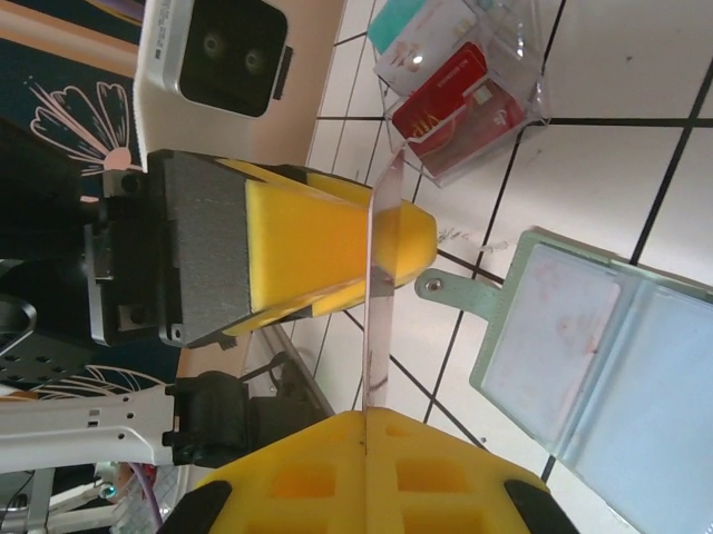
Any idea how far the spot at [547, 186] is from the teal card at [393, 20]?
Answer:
6.4 in
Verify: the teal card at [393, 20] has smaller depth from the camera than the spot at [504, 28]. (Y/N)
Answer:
N
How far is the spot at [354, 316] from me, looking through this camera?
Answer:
17.5 in
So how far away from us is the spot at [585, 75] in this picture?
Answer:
9.5 in
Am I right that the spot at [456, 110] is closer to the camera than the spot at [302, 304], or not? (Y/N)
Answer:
N
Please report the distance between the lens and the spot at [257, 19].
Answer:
6.3 in
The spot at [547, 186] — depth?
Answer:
10.0 in
